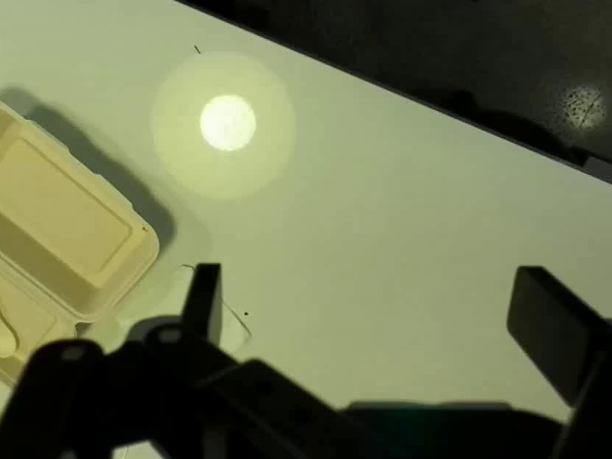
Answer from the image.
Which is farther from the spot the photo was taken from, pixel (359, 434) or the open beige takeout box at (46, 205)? open beige takeout box at (46, 205)
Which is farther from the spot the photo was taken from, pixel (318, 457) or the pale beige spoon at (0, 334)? pale beige spoon at (0, 334)
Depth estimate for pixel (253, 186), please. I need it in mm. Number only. 586
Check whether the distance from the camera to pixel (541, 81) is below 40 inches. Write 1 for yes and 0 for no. 0
